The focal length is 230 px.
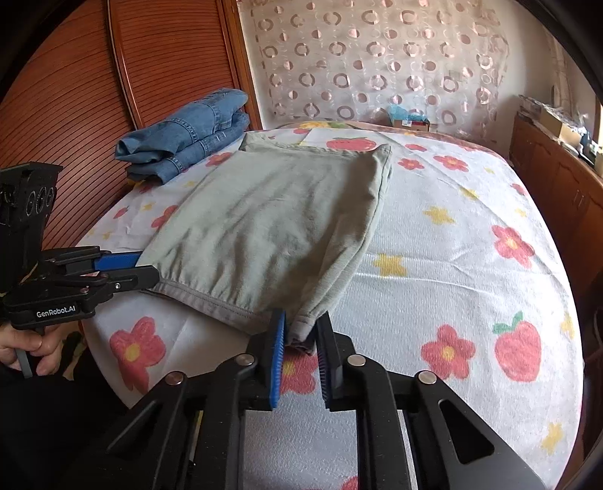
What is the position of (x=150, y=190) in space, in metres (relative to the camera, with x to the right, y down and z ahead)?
(-0.246, -0.114, 0.327)

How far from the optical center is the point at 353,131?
37.2 cm

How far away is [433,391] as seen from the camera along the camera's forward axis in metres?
0.060

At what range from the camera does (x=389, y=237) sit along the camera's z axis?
0.180 m

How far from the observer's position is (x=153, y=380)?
123 millimetres

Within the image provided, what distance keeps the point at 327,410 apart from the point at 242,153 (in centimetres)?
34.3

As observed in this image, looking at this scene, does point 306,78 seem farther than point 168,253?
Yes

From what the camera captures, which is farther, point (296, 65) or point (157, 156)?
point (296, 65)

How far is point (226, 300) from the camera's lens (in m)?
0.159

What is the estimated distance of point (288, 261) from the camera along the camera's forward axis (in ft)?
0.576

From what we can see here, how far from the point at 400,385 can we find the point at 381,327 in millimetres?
62

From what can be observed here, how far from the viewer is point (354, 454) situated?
8.7 cm

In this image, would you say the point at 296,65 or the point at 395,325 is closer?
the point at 395,325

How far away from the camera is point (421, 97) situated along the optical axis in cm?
135.5

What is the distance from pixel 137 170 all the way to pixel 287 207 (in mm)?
320

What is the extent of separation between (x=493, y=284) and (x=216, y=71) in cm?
135.5

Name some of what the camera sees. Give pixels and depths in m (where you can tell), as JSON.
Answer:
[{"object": "ribbed wooden wall", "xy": [76, 113]}, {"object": "pants", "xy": [271, 226], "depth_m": 0.205}]

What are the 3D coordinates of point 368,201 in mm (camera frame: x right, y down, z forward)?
(61, -52, 200)
